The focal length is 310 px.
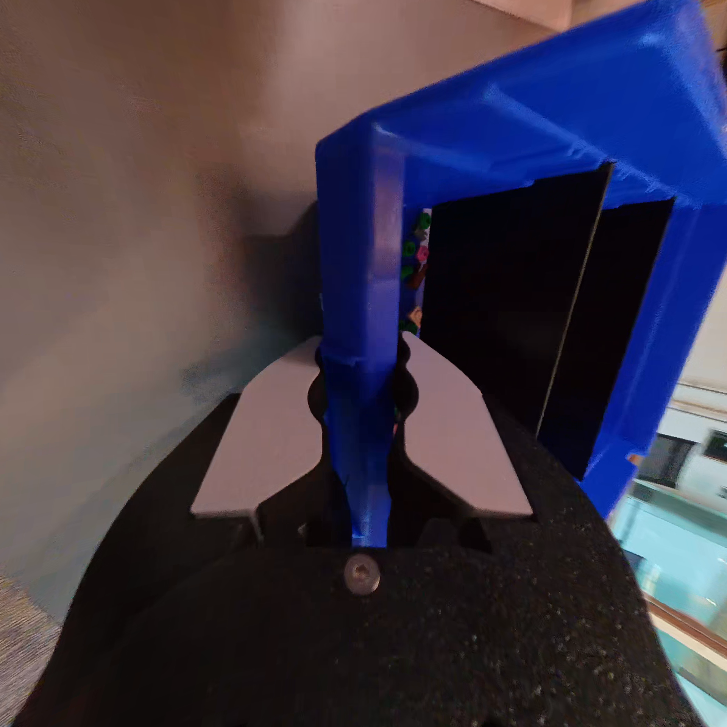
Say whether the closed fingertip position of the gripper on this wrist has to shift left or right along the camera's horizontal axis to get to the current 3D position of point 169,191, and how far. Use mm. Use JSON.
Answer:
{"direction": "left", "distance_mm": 58}

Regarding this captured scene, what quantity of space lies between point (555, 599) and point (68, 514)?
0.13 m

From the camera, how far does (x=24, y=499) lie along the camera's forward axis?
8.8cm

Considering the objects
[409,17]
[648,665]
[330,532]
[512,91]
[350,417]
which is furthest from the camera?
[409,17]

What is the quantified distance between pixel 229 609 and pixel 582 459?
0.840 ft

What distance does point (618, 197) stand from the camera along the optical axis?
155 mm

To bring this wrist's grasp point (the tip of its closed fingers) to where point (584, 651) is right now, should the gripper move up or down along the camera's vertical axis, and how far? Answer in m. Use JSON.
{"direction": "down", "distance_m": 0.050}

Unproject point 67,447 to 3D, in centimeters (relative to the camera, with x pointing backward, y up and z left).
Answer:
(-9.2, -2.5, 8.9)

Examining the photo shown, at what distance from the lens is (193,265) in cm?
10.2

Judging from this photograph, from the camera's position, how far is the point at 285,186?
0.12 metres

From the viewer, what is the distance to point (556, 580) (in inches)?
2.05

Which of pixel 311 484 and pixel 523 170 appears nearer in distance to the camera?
pixel 311 484

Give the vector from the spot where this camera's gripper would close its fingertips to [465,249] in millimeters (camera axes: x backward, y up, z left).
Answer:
(3, 42, -48)

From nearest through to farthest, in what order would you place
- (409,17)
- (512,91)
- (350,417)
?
(512,91) < (350,417) < (409,17)

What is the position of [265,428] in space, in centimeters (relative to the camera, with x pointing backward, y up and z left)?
(-8.0, -1.7, 2.6)

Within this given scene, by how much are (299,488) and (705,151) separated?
0.17 m

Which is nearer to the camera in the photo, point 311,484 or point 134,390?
point 311,484

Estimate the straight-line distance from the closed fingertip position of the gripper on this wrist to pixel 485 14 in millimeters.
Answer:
186

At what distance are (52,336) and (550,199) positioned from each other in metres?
0.17

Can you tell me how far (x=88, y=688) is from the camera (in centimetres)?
3.8

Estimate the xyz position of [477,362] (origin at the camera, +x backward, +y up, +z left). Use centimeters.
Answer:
(-14.8, 0.1, -5.6)

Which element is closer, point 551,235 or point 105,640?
point 105,640

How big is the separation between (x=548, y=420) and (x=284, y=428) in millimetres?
238

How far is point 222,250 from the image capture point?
0.11 meters

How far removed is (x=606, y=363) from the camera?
8.00 inches

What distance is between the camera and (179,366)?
0.351 ft
